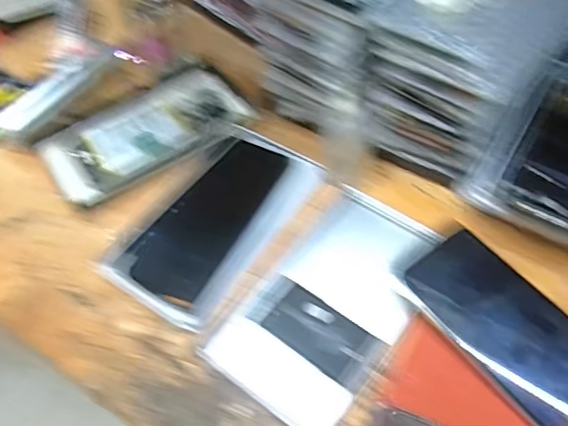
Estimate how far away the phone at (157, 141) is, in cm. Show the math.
Edges: (54, 182), (229, 86)
Real span across the view ≈ 19.3 cm
Span in pixels = √((229 - 54)² + (182 - 86)²) = 200 px
Focal length ≈ 520 px
Distance from the camera = focal length · real span / span in pixels = 520 · 19.3 / 200 = 50.2 cm
